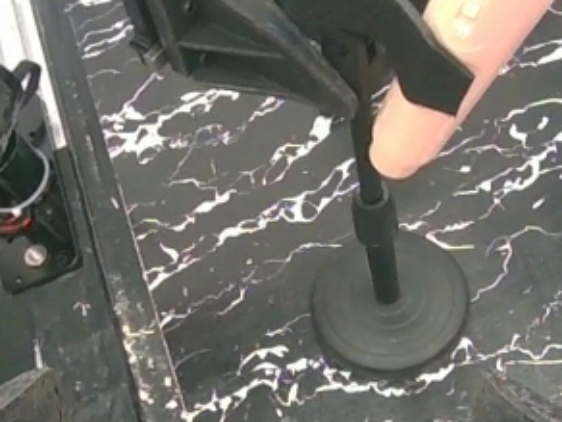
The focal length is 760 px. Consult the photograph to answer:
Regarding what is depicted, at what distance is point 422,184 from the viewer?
575 mm

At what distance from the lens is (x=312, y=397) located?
0.511 meters

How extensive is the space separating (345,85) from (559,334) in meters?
0.272

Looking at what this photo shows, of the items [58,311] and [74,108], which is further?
[74,108]

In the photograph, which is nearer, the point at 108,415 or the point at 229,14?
the point at 229,14

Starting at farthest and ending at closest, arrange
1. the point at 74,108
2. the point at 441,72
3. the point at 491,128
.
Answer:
the point at 74,108 > the point at 491,128 > the point at 441,72

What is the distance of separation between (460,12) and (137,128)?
469 millimetres

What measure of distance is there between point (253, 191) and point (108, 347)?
6.55 inches

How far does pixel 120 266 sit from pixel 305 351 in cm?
17.4

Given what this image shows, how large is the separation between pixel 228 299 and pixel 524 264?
214mm

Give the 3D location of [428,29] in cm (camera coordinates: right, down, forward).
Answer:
(4.8, -5.9, 25.4)

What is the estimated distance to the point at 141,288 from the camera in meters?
0.591

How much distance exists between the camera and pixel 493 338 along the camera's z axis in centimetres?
50.3

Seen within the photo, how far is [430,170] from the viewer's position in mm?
579

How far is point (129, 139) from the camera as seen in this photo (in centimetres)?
66.6

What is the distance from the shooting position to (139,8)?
318mm

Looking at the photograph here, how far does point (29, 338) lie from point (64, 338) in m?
0.030

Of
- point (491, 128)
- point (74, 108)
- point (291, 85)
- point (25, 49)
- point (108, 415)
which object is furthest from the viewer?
point (25, 49)

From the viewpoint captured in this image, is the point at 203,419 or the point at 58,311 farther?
the point at 58,311

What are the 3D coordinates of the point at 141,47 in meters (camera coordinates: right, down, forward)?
(-0.061, -0.071, 0.339)

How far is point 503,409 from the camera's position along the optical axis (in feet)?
0.411

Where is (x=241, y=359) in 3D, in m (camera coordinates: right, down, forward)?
(-0.029, 0.107, 0.538)

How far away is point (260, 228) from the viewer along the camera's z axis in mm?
589
